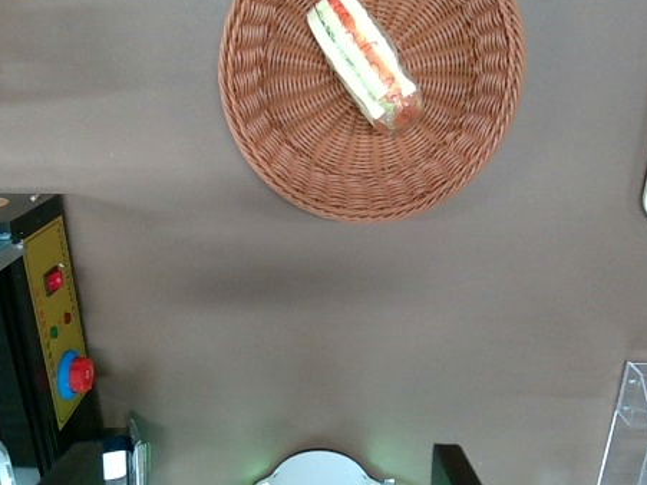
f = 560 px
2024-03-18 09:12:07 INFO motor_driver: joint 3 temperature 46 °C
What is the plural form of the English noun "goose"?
Geese

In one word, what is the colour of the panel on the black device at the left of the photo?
Yellow

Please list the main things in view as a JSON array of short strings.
["round wicker basket", "wrapped sandwich", "black device with buttons", "clear plastic object", "white rounded object"]

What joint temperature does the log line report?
46 °C

The distance from the gripper fingertips to the sandwich @ column 363, row 56 is what? No need to be exact. Tell me briefly.
44 cm away.

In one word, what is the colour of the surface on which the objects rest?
Grey

